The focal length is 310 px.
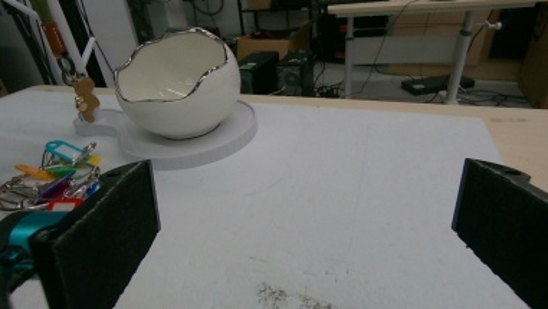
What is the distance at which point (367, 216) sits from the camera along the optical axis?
24.2 centimetres

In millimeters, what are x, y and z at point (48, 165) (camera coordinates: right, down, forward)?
(-239, 12, 326)

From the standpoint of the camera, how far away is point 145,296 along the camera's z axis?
0.20 metres

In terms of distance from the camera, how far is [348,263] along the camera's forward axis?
8.11 inches

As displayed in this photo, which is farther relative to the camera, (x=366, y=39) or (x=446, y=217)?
(x=366, y=39)

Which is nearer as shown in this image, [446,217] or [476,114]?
[446,217]

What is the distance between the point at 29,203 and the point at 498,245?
330 millimetres

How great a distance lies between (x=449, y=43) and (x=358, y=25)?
0.91 m

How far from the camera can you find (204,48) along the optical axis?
1.181 feet

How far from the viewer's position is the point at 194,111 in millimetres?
310

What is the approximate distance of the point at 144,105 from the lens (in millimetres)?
299

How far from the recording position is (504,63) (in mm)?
2092

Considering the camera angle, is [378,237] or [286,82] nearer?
[378,237]

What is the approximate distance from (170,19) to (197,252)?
9.312 ft

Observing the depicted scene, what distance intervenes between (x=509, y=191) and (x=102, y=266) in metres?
0.09

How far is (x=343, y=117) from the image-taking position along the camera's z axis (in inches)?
15.59

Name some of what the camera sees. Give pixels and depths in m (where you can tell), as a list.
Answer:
- egg-shaped white bowl (177, 85): 0.389 m
- big metal ring (43, 177)

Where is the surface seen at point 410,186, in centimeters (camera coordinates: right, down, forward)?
(11.8, 2.7, 26.9)
